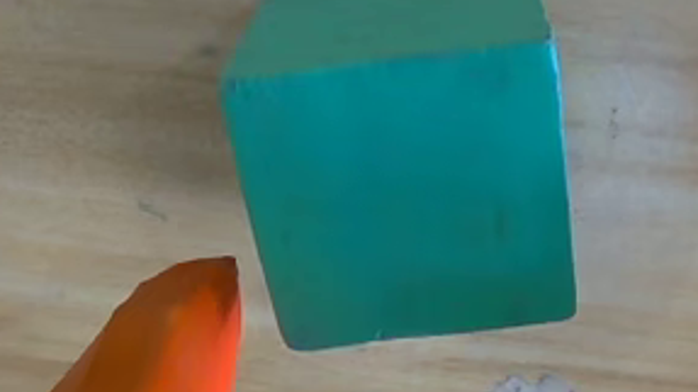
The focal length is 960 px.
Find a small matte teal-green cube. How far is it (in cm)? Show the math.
Position in the image: (390, 101)
Edges: (239, 175), (562, 135)
Size in the image = sqrt((562 - 239)^2 + (175 - 135)^2) = 325 px
Physical size: about 4.0 cm
Distance = focal length * physical size / size in the image = 960 * 4.0 / 325 = 11.8 cm
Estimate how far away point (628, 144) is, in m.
0.162
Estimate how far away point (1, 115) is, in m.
0.156
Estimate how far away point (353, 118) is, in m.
0.115
